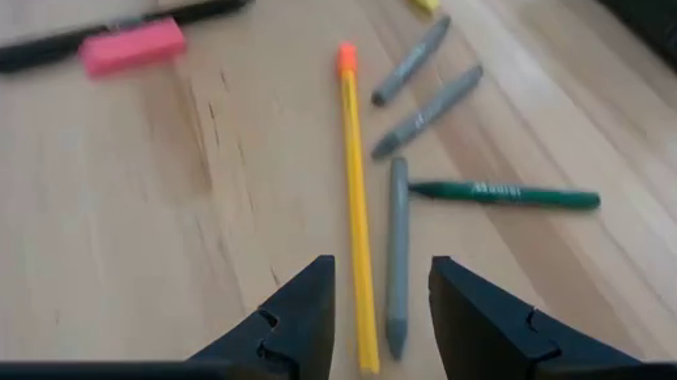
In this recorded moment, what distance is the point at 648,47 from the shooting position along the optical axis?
27.0 cm

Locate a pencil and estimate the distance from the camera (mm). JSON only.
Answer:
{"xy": [353, 210], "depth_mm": 179}

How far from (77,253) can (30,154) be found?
5.6cm

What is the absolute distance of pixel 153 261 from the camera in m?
0.16

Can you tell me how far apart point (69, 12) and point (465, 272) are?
25.3cm

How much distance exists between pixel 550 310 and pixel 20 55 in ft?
0.87

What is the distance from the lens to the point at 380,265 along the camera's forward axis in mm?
171

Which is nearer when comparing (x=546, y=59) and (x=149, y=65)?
(x=149, y=65)

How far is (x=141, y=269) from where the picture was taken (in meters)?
0.16

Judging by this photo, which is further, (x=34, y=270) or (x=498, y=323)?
(x=34, y=270)

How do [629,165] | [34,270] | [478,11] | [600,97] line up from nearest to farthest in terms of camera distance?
[34,270] < [629,165] < [600,97] < [478,11]

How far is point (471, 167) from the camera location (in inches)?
8.01

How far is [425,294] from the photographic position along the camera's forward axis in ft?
0.55

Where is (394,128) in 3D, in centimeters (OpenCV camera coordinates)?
(2.8, -3.0, 21.1)

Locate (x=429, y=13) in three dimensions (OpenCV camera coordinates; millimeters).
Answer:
(57, -110, 266)

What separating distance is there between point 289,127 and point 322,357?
0.14 m

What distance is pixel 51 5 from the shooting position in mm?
237

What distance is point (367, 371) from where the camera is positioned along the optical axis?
0.15 metres
